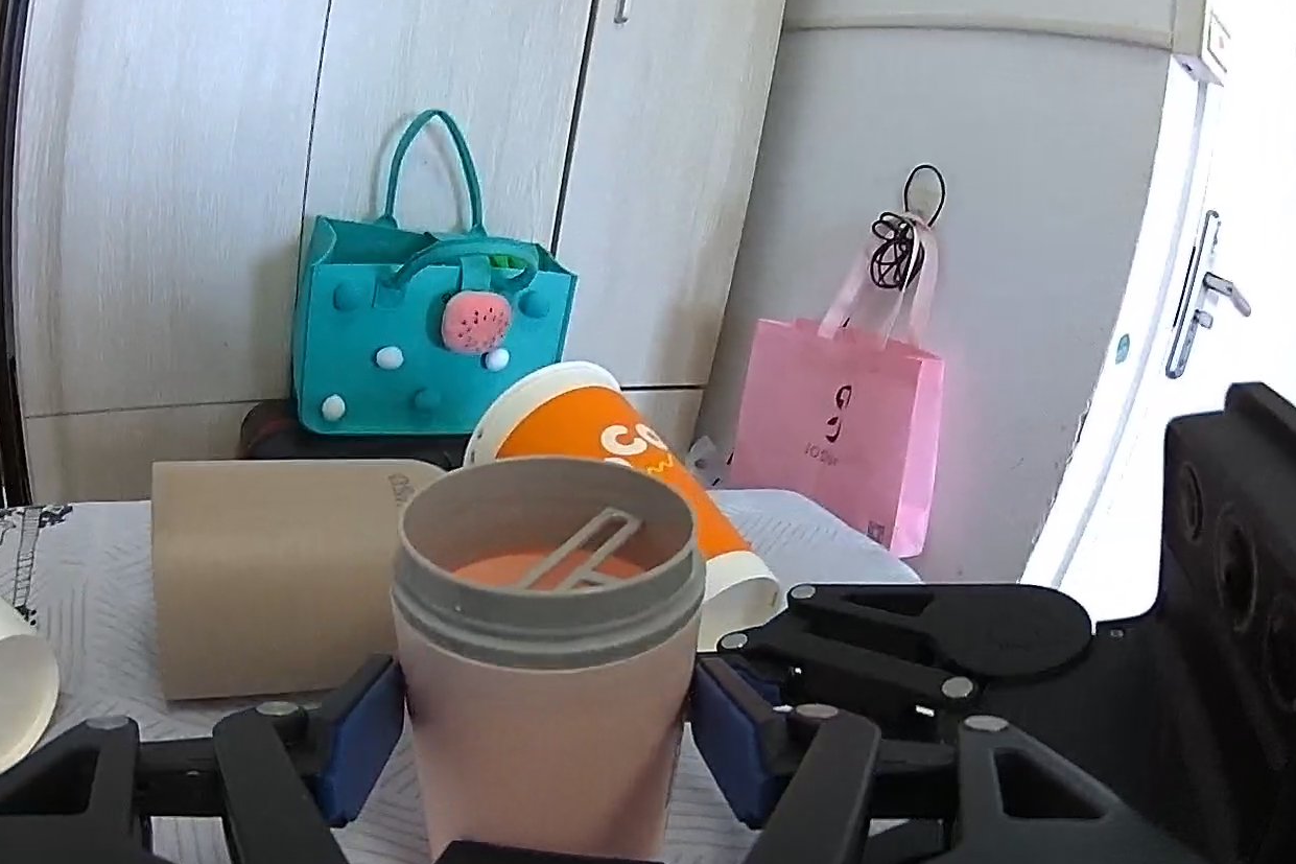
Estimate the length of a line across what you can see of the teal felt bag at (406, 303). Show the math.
Real size ~ 27.1 cm
Edge pixels: (294, 395), (491, 235)
Size in pixels = sqrt((491 - 294)**2 + (395 - 235)**2) = 254 px
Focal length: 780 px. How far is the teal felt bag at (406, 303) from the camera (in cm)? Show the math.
Distance = focal length * real size / size in pixels = 780 * 27.1 / 254 = 83.2 cm
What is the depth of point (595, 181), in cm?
102.0
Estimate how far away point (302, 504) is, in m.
0.222
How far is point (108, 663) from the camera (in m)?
0.235
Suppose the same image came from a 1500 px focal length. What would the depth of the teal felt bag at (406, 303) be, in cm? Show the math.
Distance = focal length * real size / size in pixels = 1500 * 27.1 / 254 = 160.0 cm
